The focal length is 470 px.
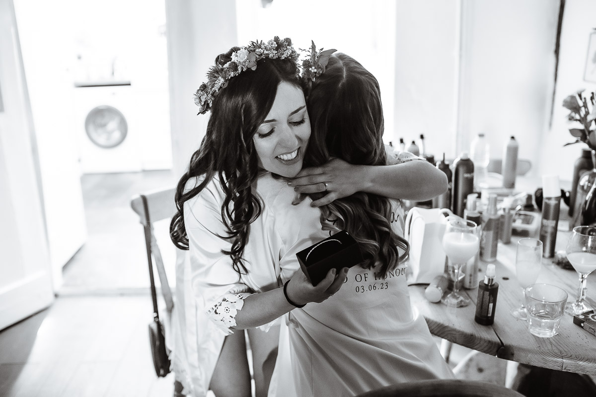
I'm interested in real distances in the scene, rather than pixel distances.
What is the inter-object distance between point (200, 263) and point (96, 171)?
5.40m

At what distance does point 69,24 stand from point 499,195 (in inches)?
230

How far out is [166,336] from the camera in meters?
2.56

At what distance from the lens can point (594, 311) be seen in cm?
118

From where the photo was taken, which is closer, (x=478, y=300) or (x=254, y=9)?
(x=478, y=300)

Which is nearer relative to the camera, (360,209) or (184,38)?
(360,209)

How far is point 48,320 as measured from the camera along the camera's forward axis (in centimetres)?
276

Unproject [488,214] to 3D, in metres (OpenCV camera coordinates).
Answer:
(0.61, 0.05, 1.49)

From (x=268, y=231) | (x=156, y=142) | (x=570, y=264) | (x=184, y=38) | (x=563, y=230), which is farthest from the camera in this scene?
(x=156, y=142)

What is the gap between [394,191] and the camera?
124 cm

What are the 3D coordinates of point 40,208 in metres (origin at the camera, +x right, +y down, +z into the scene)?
(-1.54, 0.06, 2.80)

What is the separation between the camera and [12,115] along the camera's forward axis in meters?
2.60

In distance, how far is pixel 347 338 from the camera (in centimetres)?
115

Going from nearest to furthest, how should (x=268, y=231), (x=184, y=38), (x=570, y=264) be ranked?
1. (x=268, y=231)
2. (x=570, y=264)
3. (x=184, y=38)

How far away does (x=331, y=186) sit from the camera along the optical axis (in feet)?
3.81

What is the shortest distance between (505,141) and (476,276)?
1843 millimetres

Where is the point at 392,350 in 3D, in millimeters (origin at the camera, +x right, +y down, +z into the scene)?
(234, 375, 1161)

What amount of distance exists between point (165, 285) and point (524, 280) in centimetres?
135

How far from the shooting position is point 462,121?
294cm

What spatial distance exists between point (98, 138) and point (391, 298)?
5.50m

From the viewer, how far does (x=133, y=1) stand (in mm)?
6055

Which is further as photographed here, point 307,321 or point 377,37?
point 377,37

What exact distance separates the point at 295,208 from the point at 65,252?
9.16ft
